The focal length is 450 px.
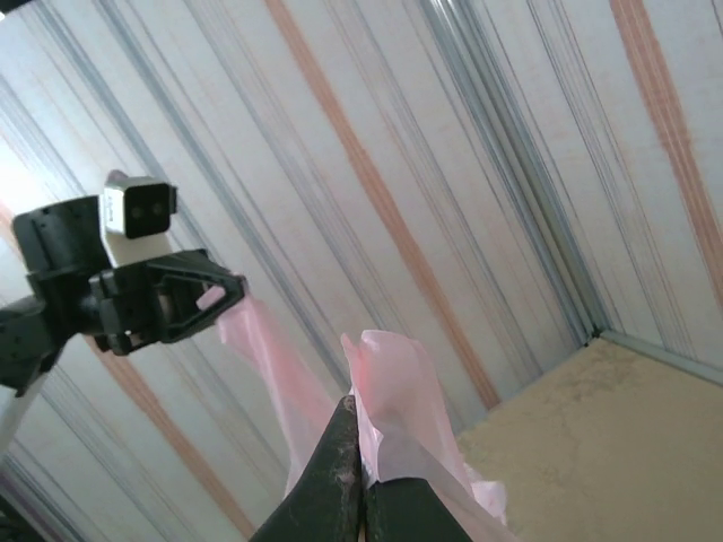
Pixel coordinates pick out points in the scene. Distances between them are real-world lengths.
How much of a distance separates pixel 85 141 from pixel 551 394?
0.870m

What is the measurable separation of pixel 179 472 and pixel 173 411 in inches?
4.58

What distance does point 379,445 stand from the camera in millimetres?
71

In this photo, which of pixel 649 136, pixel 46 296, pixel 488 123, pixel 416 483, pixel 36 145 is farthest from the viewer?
pixel 488 123

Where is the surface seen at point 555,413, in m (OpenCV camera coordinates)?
(0.325, 0.241, 0.732)

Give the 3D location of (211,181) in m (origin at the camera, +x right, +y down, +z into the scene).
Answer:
(-0.240, -0.142, 0.724)

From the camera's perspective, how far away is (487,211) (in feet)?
2.719

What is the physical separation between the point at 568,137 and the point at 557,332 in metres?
0.403

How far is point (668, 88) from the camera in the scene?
50.2cm

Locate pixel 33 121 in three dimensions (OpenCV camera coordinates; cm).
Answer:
(-48.8, -22.0, 66.0)

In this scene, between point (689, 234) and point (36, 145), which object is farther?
point (36, 145)

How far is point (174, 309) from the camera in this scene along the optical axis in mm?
339

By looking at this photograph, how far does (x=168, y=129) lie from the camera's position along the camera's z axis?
699 mm

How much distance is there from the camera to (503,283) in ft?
2.820

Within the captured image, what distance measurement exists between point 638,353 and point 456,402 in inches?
13.12

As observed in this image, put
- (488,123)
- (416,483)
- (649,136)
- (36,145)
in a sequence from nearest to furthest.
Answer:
(416,483)
(649,136)
(36,145)
(488,123)

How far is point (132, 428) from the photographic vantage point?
755 millimetres

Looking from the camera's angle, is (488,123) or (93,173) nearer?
(93,173)

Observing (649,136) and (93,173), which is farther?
(93,173)

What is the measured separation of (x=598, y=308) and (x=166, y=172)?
2.706 feet

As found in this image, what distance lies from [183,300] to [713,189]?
59.2cm

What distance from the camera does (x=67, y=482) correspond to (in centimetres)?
74.6

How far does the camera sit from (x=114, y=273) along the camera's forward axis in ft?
1.035
